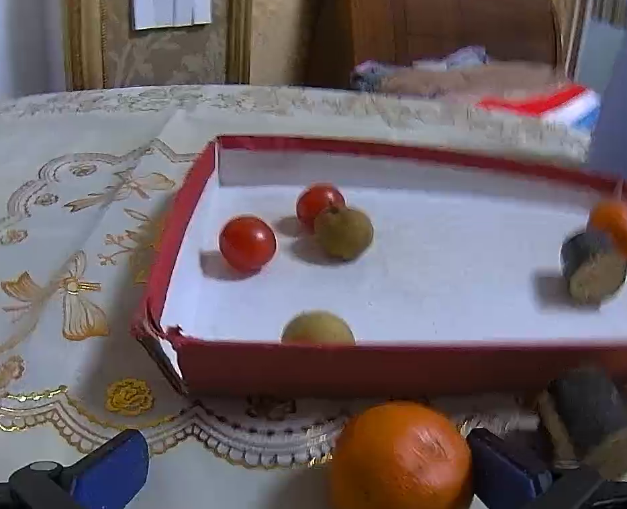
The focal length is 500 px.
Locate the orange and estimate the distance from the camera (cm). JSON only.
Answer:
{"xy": [400, 475], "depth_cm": 10.9}

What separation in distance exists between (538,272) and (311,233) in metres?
0.134

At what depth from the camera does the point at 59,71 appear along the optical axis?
0.770m

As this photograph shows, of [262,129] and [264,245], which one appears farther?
[262,129]

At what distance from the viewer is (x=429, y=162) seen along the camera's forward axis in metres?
0.337

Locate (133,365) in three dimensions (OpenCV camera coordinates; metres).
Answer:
(-0.071, 0.042, 0.185)

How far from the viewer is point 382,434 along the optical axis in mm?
118

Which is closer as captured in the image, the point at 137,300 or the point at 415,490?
the point at 415,490

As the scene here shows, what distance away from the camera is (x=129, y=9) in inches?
31.45

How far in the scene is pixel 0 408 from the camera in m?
0.153

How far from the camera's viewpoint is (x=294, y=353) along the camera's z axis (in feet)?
0.512

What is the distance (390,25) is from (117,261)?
1.224 m

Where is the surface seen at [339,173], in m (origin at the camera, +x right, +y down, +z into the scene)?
(0.017, -0.054, 0.332)

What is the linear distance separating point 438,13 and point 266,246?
4.819ft

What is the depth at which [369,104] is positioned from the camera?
57.1 centimetres

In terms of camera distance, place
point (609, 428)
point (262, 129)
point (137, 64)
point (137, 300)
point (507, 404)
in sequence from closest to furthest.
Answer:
point (609, 428), point (507, 404), point (137, 300), point (262, 129), point (137, 64)

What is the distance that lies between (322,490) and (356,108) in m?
0.474

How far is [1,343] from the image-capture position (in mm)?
187
